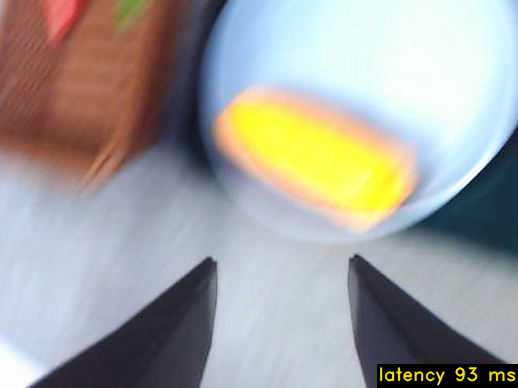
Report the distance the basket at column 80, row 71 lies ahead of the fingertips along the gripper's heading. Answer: Around 33.6 cm forward.
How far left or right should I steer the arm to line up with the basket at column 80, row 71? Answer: Roughly 18.3 cm to the left.
